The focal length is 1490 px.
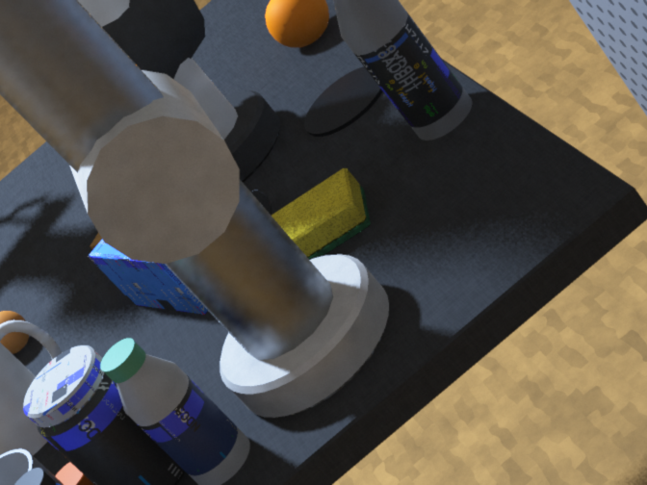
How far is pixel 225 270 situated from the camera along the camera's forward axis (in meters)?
1.024

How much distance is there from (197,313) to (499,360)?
1.085m

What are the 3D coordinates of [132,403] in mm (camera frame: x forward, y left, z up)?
(1026, 132, -112)

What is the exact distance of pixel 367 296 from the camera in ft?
3.492

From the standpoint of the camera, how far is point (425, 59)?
1.199 m

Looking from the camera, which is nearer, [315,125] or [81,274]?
[315,125]

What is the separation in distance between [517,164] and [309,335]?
21.1cm

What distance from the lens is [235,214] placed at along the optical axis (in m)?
1.018

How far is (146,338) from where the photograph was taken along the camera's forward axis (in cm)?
129.3

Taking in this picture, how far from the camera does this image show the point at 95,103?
95.4 centimetres

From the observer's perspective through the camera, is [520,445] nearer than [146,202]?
No

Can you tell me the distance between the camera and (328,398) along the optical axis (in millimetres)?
1057

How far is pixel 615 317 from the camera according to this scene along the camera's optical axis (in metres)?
2.183

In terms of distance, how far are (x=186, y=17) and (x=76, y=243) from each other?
0.969 ft

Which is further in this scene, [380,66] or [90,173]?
[380,66]

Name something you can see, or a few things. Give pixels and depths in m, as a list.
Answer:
- jar (94, 423): 1.049 m
- bottle (176, 414): 1.029 m
- sponge (325, 215): 1.193 m

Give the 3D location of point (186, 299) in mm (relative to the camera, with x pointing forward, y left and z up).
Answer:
(1256, 116, -48)

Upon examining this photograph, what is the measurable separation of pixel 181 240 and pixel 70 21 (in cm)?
16.1
